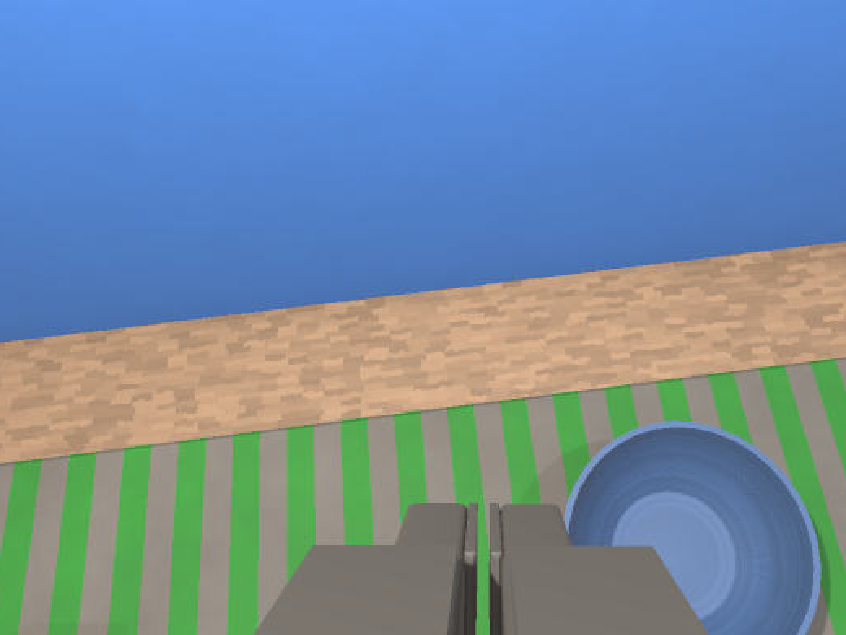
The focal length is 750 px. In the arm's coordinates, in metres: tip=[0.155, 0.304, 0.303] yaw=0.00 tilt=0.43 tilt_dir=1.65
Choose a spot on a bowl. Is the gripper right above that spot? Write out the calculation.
Bowl: pixel (708, 531)
Spot straight below the gripper: (500, 592)
Gap right in the picture: about 0.105 m
Gap up in the picture: about 0.028 m
Picture right, in the arm's axes = (cos(yaw), sin(yaw)) = (cos(0.00), sin(0.00)) = (1.000, 0.000)
Picture up, in the arm's axes = (-sin(yaw), cos(yaw)) = (0.000, 1.000)
Move = gap right * picture right + gap up * picture up = 0.105 * (1.000, 0.000) + 0.028 * (0.000, 1.000) = (0.105, 0.028) m
New position = tip + move = (0.155, 0.304) + (0.105, 0.028) = (0.260, 0.332) m
Distance to move = sqrt(0.105^2 + 0.028^2) = 0.109 m
Lined up (within 0.02 m)? 0.109 >= 0.02, so no
